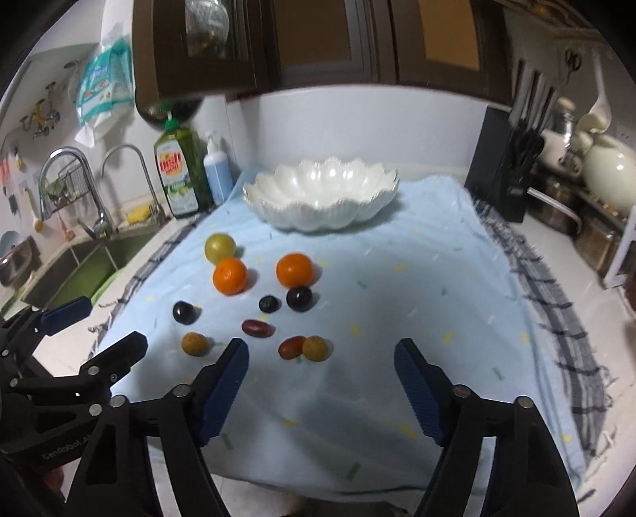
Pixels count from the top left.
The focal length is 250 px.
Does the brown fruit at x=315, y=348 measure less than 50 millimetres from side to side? yes
